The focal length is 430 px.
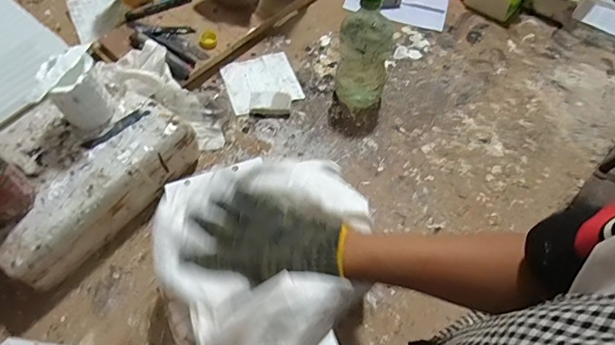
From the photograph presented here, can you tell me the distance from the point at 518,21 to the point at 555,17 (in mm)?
76

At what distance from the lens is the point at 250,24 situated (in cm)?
81.2

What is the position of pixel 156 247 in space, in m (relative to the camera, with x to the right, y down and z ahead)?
(-0.167, 0.083, 0.471)

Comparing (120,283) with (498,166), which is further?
(498,166)

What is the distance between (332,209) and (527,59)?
600mm

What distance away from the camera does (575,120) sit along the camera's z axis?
0.744 meters

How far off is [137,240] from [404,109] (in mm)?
489

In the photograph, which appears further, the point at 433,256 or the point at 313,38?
the point at 313,38

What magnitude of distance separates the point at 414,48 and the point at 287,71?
260mm

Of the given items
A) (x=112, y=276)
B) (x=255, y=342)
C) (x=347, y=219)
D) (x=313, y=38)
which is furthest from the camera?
(x=313, y=38)

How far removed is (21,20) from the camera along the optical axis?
65.8cm

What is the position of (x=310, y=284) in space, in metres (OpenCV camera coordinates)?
(0.003, 0.107, 0.407)

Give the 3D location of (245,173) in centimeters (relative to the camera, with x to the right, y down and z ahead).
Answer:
(-7.8, 0.2, 53.2)

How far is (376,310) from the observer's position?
0.565m

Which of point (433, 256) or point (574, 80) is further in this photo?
point (574, 80)

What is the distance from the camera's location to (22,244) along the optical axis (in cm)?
50.3

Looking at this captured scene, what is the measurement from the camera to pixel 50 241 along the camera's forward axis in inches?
20.17

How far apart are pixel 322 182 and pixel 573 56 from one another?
0.650 m

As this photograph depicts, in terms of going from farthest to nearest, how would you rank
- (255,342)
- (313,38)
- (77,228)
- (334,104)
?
(313,38) → (334,104) → (77,228) → (255,342)

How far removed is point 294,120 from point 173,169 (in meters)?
0.221

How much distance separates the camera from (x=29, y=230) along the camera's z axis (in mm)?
511

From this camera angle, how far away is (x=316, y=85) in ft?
2.556

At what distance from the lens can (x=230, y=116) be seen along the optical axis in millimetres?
733
